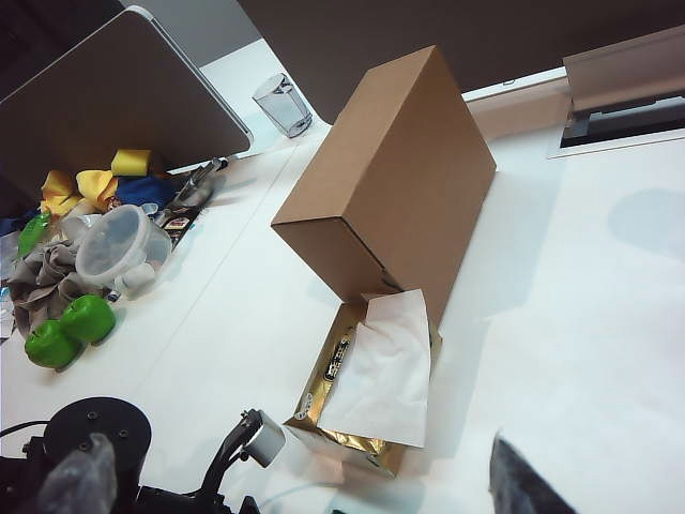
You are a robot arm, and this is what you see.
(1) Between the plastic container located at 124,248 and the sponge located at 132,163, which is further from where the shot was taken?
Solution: The sponge.
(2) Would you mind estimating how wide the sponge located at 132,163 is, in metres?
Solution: 0.081 m.
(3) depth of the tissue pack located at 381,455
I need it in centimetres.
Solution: 38.5 cm.
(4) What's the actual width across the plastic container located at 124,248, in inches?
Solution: 6.0 in.
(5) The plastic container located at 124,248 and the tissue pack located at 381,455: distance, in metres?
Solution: 0.755 m.
